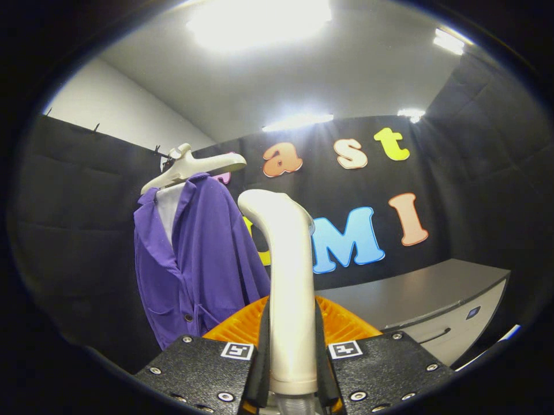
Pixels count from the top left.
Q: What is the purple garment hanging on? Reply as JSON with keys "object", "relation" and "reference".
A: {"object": "purple garment", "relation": "on", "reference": "white hanger"}
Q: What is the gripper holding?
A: It is holding a smooth white object with a curved top.
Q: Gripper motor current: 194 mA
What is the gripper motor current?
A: 194 mA
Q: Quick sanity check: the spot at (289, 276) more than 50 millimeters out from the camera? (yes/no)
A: yes
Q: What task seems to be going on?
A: The robot seems to be tending to a hanging purple garment, perhaps steaming it, with a white tool.
